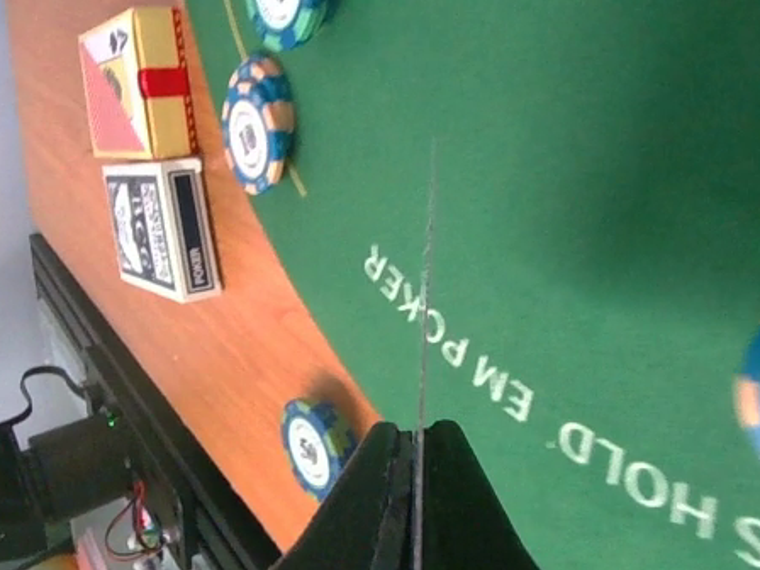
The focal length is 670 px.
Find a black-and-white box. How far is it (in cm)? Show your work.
Position in the image: (158, 197)
Edge pixels: (151, 163), (173, 299)
Apparent span = sqrt((173 - 151)^2 + (299 - 163)^2) = 138 px
True span ≈ 6.3 cm
Depth = focal length * true span / apparent span = 670 * 6.3 / 138 = 30.6 cm
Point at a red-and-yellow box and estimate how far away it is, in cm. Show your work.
Position in the image: (134, 53)
Edge pixels: (127, 10), (145, 158)
Apparent span = sqrt((145 - 127)^2 + (158 - 10)^2) = 149 px
True span ≈ 6.3 cm
Depth = focal length * true span / apparent span = 670 * 6.3 / 149 = 28.3 cm
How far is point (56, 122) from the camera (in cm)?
48.6
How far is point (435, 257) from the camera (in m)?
0.186
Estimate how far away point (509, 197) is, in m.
0.161
